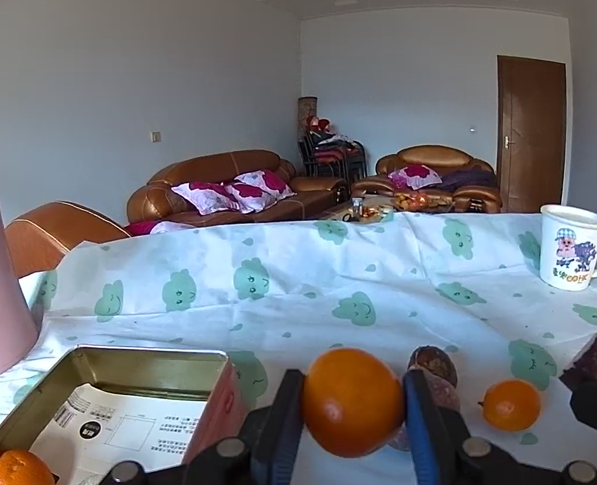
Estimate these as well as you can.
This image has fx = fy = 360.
Query: Between the spot at (580,200) and the big orange at (354,402), what's the distance?
[1] 4343 mm [2] 16889 mm [3] 8565 mm [4] 33305 mm
Result: 1
Query: Between the tin box at (142,358) and the spot at (98,240), what's the distance?
[1] 1112 mm [2] 522 mm
Result: 1
Query: Between the spot at (497,137) and the spot at (490,379), what's the distance?
[1] 2147 mm [2] 1053 mm [3] 4376 mm
Result: 3
Query: Between the spot at (250,250) and the spot at (545,94), what's the distance?
[1] 2237 mm [2] 4529 mm [3] 1105 mm [4] 546 mm
Result: 2
